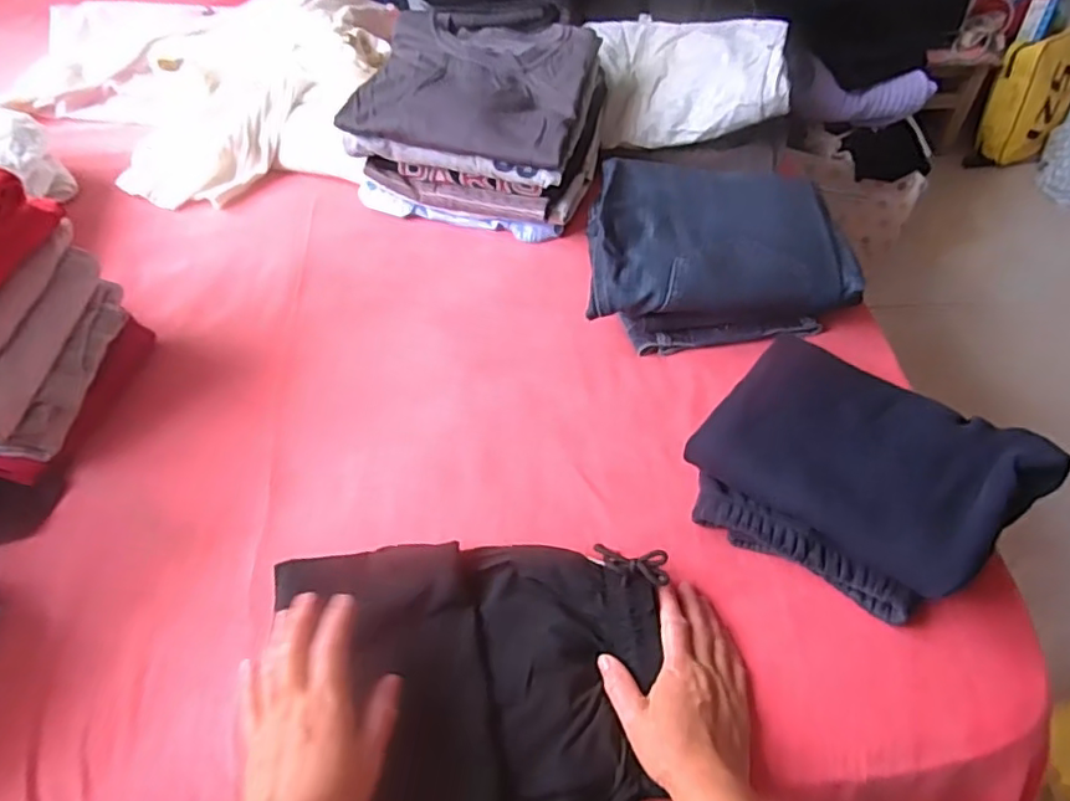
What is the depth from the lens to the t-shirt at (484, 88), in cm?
82.2
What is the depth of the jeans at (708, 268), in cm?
77.6
